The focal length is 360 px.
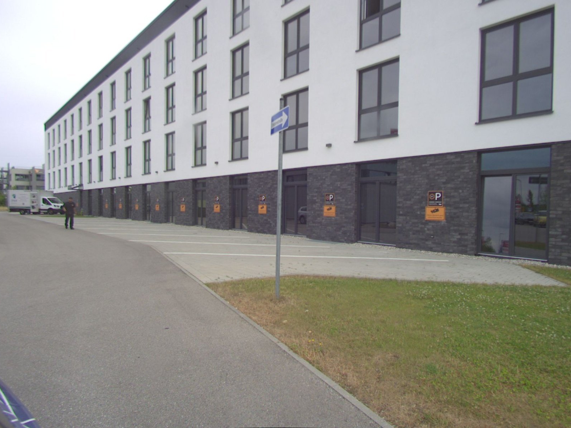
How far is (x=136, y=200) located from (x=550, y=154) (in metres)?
27.4

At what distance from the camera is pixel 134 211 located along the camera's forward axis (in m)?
29.2

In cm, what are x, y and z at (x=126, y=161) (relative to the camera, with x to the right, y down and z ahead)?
(-1398, -452, 3101)

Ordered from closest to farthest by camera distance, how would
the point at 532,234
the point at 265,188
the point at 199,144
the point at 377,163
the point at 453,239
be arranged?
the point at 532,234 → the point at 453,239 → the point at 377,163 → the point at 265,188 → the point at 199,144

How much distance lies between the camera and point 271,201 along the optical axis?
16323 millimetres

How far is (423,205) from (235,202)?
1066cm

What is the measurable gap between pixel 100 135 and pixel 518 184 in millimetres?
37687

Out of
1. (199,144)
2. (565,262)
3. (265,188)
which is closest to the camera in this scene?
(565,262)

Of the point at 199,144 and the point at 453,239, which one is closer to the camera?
the point at 453,239

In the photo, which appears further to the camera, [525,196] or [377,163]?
[377,163]

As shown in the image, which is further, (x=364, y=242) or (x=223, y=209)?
(x=223, y=209)

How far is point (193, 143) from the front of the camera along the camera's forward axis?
864 inches

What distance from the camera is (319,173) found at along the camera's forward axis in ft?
46.3

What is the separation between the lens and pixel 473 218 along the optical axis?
32.6 ft

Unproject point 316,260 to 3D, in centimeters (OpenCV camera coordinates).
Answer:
(82, 120, 946)

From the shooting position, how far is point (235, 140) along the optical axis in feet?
62.5

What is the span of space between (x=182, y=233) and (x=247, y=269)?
37.0 ft

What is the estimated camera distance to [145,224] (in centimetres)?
2776

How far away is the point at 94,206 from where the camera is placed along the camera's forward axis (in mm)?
37790

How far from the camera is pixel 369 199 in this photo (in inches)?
513

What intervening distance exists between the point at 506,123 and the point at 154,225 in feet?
74.9

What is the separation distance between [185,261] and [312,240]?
6343mm

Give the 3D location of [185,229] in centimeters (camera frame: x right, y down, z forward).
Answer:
(-626, 92, 2216)
